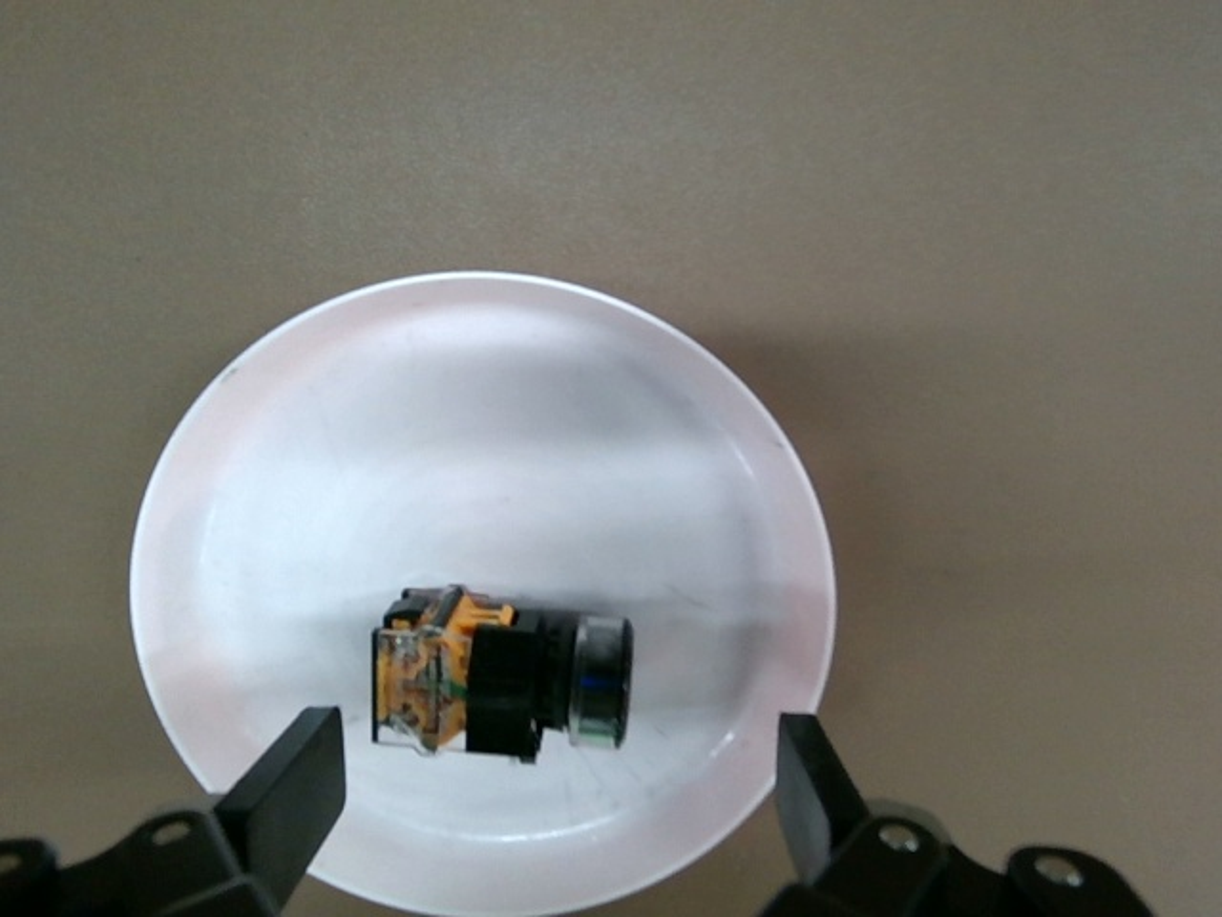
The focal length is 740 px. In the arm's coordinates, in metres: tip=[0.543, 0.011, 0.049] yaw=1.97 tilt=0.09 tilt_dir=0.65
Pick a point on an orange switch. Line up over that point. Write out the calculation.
Orange switch: at (493, 673)
Going straight down, the gripper lands at: (570, 675)
Error right in the image: about -0.019 m
Error up in the image: about 0.001 m
Image right, in the arm's axes = (cos(yaw), sin(yaw)) = (cos(1.97), sin(1.97)) = (-0.389, 0.921)
Image up, in the arm's axes = (-sin(yaw), cos(yaw)) = (-0.921, -0.389)
Move = error right * image right + error up * image up = -0.019 * (-0.389, 0.921) + 0.001 * (-0.921, -0.389) = (0.006, -0.018) m
Goal = tip + move = (0.543, 0.011) + (0.006, -0.018) = (0.549, -0.007) m
Length of the move = sqrt(0.006^2 + (-0.018)^2) = 0.019 m
Lined up already (within 0.02 m)? 0.019 < 0.02, so yes
